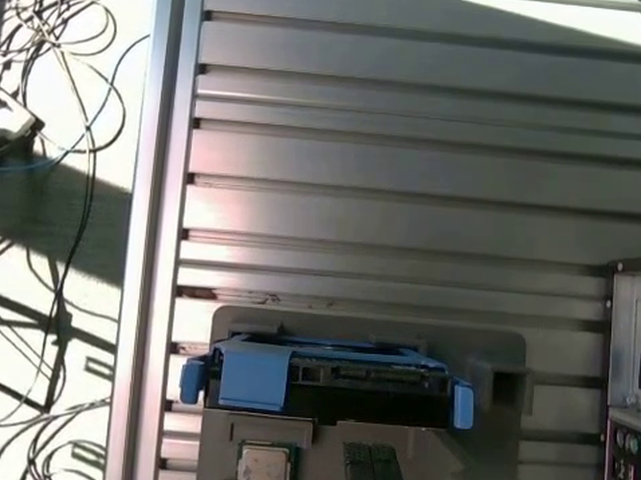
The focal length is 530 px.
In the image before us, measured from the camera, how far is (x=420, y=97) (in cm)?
38.6

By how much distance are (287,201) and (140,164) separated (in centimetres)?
10.7

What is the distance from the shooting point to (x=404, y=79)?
388 millimetres

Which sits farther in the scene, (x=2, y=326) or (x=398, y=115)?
(x=2, y=326)

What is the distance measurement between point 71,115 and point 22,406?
676 mm

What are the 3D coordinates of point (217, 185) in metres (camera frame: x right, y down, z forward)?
(-0.073, -0.038, 0.380)

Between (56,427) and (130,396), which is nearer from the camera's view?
(130,396)

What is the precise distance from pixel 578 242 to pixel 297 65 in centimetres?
24.0

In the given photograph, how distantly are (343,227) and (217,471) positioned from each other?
188 millimetres

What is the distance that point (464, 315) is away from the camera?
0.372m

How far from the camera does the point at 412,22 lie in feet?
1.286

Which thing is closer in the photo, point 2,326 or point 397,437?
point 397,437

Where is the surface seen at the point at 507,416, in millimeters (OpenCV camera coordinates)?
(130, 123, 359)

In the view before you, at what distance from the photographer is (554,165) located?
382mm

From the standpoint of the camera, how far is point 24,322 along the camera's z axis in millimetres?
1205

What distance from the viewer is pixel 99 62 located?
1.254m

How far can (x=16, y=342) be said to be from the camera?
1.201m

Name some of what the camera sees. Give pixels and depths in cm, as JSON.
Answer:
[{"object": "ribbed metal desk", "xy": [441, 137], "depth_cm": 38.4}, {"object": "disk", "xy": [325, 385], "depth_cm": 21.4}, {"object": "shallow grey plastic cradle", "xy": [495, 351], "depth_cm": 36.4}, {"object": "small square chip", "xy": [260, 467], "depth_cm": 34.1}]
